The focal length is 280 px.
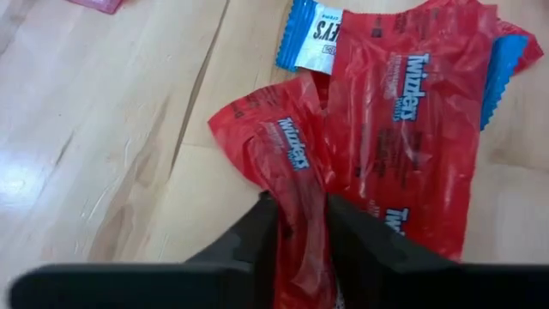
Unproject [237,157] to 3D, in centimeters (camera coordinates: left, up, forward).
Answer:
(1.6, 0.0, 11.3)

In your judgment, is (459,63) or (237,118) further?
(237,118)

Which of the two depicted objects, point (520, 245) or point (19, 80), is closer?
point (520, 245)

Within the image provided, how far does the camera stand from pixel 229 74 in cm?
13.8

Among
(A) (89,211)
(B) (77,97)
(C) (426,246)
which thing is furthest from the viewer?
(B) (77,97)

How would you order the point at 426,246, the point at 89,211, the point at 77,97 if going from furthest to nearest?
the point at 77,97, the point at 89,211, the point at 426,246

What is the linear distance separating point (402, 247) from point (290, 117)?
66 mm

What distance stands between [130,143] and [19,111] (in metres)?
0.067

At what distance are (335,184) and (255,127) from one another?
0.039 meters

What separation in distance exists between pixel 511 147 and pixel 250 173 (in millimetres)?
108

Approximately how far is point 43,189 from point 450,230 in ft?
0.545

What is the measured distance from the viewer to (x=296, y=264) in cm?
9.6

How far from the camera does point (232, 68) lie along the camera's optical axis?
0.456 feet

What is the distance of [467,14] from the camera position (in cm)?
9.6

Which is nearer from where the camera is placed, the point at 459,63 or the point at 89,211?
the point at 459,63

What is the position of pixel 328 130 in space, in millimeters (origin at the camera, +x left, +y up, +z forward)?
(-20, 10, 106)

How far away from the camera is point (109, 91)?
14.0 cm

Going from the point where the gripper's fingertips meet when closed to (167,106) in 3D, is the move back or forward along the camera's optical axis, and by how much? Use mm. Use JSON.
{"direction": "forward", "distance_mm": 25}

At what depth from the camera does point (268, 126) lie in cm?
11.2

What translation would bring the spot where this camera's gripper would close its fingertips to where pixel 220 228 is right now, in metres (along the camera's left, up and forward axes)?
(0.033, -0.010, 0.003)

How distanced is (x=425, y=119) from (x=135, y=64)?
13.9 centimetres

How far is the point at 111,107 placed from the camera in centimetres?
13.7

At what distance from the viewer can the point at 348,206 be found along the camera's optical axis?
9.3cm

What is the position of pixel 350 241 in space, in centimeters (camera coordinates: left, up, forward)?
(-2.1, -2.4, 7.8)

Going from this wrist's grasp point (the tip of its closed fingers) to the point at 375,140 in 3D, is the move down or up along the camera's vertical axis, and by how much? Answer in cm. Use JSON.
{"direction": "up", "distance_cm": 2.5}

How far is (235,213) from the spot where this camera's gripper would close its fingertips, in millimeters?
28

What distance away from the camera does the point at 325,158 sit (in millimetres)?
106
